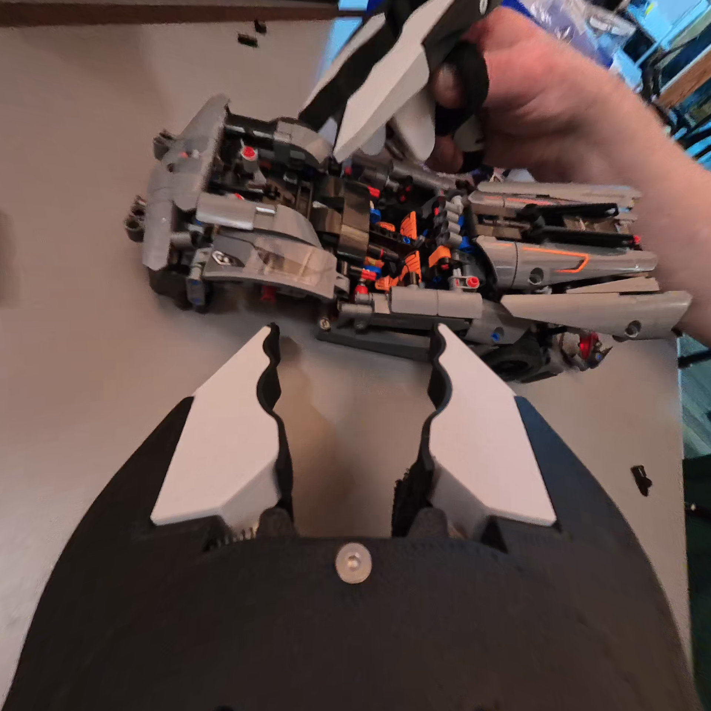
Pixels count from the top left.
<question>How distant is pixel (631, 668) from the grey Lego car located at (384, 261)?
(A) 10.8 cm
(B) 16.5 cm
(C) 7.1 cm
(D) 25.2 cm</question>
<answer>B</answer>
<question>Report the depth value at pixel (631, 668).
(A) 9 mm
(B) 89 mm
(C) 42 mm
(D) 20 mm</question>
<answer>C</answer>
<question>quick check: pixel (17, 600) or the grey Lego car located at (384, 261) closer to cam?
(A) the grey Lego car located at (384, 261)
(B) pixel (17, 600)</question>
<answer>B</answer>
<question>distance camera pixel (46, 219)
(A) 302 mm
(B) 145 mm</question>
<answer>B</answer>
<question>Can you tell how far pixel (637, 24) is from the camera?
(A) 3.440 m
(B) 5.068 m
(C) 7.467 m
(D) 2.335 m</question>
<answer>A</answer>
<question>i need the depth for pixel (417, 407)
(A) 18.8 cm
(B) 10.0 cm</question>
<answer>A</answer>
